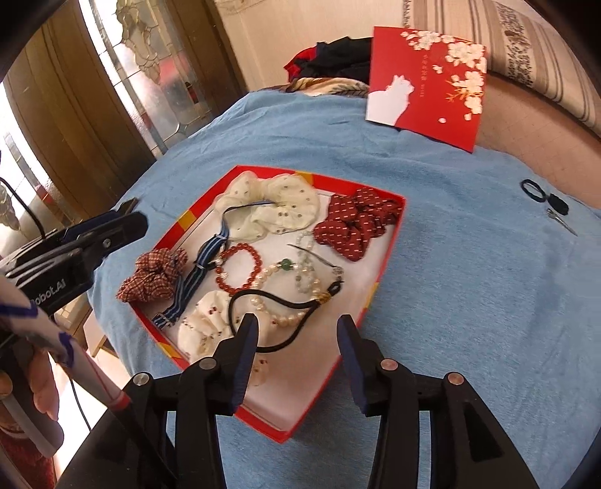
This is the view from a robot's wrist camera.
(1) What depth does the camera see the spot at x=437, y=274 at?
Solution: Depth: 202 mm.
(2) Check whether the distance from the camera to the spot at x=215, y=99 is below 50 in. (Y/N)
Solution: Y
